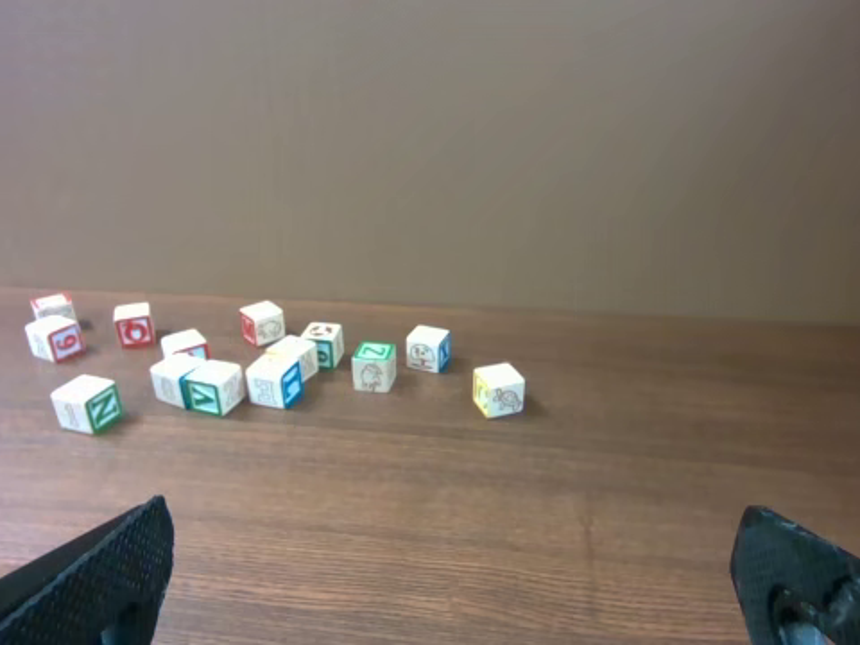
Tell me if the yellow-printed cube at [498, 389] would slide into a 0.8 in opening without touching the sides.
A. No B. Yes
A.
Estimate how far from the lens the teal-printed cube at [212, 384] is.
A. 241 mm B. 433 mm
B.
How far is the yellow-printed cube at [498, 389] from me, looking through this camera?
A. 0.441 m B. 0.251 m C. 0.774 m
A.
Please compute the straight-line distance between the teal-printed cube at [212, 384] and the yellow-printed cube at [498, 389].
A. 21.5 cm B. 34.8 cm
A.
